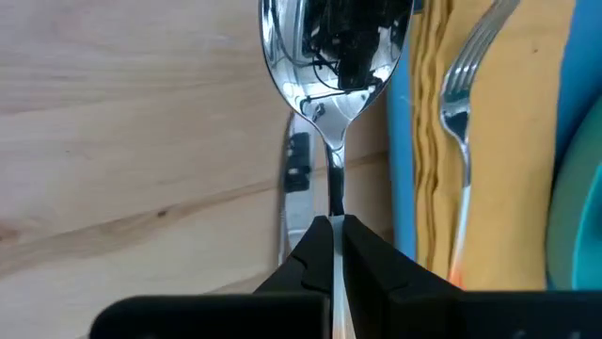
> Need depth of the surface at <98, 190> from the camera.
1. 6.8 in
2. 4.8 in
2
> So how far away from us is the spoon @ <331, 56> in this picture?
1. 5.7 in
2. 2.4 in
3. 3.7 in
3
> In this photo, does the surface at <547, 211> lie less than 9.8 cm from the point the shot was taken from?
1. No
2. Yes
1
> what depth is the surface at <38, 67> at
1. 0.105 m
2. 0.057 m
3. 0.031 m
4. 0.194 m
1
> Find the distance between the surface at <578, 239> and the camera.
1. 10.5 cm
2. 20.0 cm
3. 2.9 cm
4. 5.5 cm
2
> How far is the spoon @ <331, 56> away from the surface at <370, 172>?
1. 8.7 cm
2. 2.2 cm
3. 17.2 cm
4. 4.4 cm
1
